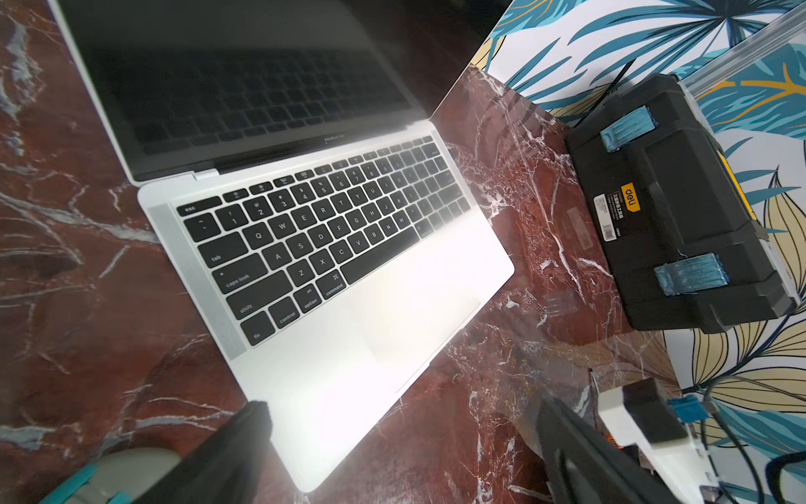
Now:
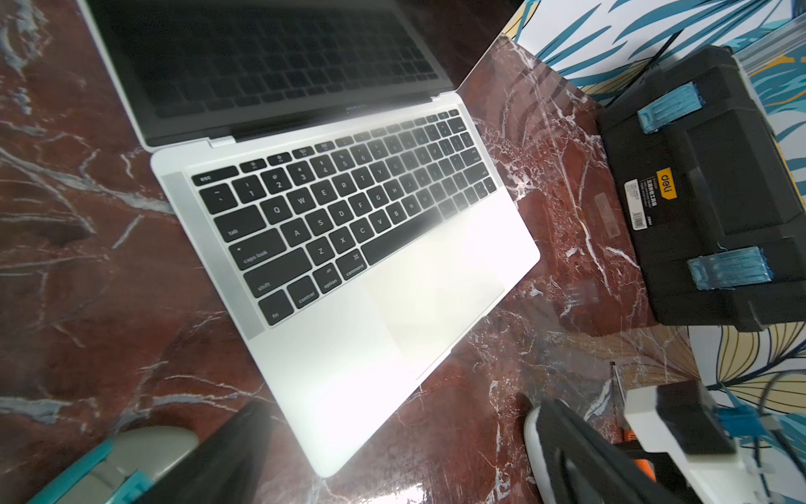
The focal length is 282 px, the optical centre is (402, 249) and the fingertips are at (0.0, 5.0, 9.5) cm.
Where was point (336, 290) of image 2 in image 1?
[316, 309]
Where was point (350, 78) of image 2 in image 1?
[329, 111]
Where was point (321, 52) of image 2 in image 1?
[301, 89]
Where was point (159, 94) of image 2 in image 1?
[147, 132]
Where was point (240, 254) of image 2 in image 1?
[223, 279]
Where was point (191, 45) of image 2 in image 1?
[178, 87]
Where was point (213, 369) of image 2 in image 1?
[195, 390]
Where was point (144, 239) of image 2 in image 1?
[130, 267]
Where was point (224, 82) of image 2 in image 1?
[209, 119]
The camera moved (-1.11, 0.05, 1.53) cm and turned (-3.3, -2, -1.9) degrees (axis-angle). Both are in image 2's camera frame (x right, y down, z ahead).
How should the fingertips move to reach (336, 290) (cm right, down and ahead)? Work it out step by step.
Match in image 1: (316, 309)
Lens distortion: small
Without the rotation = (316, 309) rotated by (3.3, 2, 1.9) degrees = (326, 289)
Parallax in x = 326 - 336 = -10 px
Pixels from centre = 326 - 402 = -76 px
Depth = (focal length * move right - pixels from centre * move ahead) / parallax = (282 * (-1.11) - (-76) * 1.53) / (-10) = (-313.02 - (-116.28)) / (-10) = -196.74 / (-10) = 19.7 cm
Right of the camera ≈ -4.6 cm
Down from the camera ≈ 2.6 cm
From the fingertips = (right, down, depth) - fingertips = (-4.6, 2.6, 19.7) - (0.0, 5.0, 9.5) = (-4.6, -2.4, 10.2) cm
Between the fingers? no
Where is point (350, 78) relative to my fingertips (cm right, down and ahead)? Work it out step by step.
Match in image 1: (329, 111)
Lens distortion: small, but non-square pixels can throw off triangulation
Depth ≈ 22.0 cm
Right of the camera ≈ -4.1 cm
Down from the camera ≈ -12.5 cm
From the fingertips = (right, down, depth) - fingertips = (-4.1, -12.5, 22.0) - (0.0, 5.0, 9.5) = (-4.1, -17.5, 12.5) cm
Between the fingers? no
